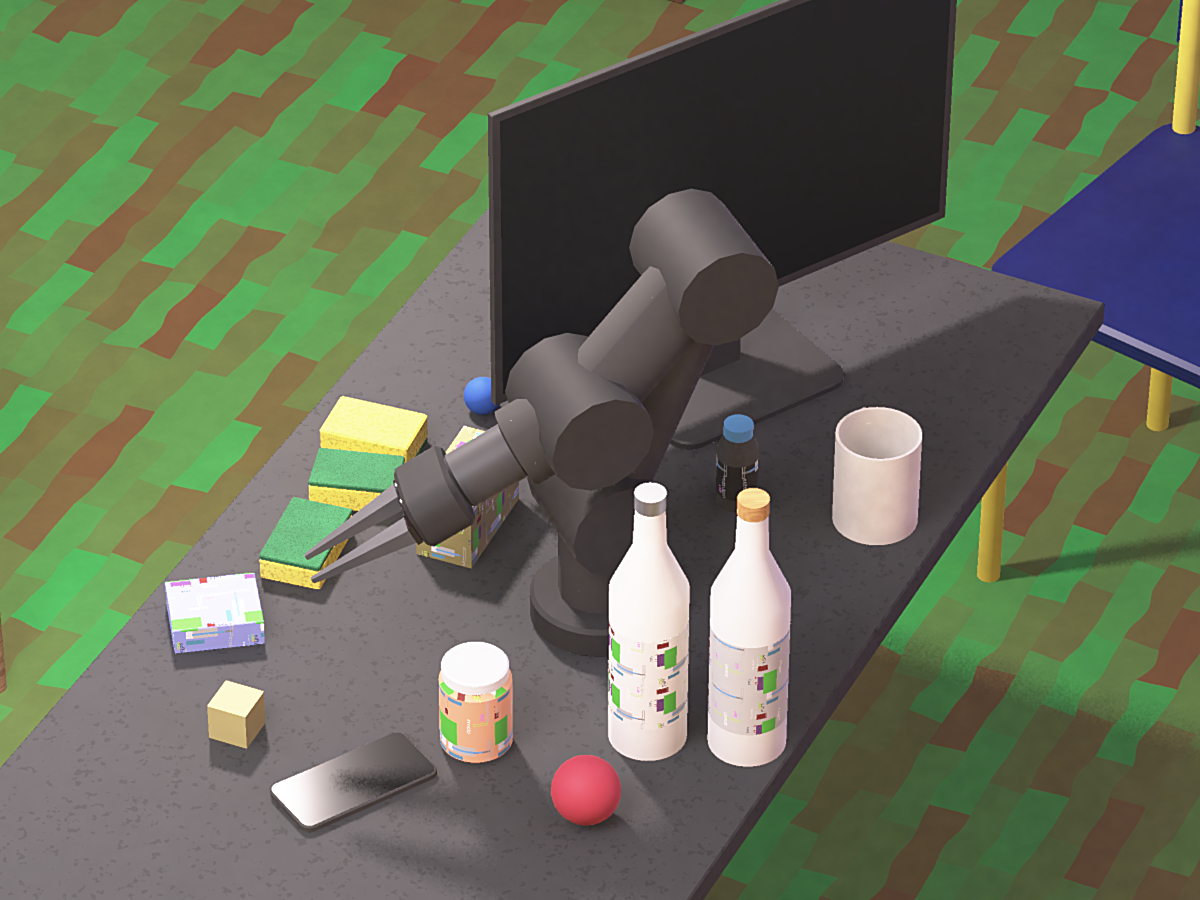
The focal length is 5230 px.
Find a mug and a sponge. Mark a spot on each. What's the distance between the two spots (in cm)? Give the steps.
Mug: pixel (876, 475), depth ≈ 523.7 cm
Sponge: pixel (374, 429), depth ≈ 538.2 cm
Gap in the image plane ≈ 51.1 cm
Depth gap = 538.2 - 523.7 = 14.5 cm
Distance = sqrt(gap in the image plane^2 + depth gap^2) = sqrt(51.1^2 + 14.5^2) = 53.1 cm
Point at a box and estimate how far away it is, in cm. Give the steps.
Position in the image: (214, 613)
Opposite edges: (169, 618), (260, 607)
Apparent span = sqrt((260 - 169)^2 + (618 - 607)^2) = 92 px
True span ≈ 9.1 cm
Depth = focal length * true span / apparent span = 5230 * 9.1 / 92 = 517.3 cm
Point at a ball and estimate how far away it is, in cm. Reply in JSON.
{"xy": [479, 396], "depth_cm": 543.2}
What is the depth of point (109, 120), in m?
7.181
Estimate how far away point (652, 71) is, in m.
5.195
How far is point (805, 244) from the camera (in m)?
5.467
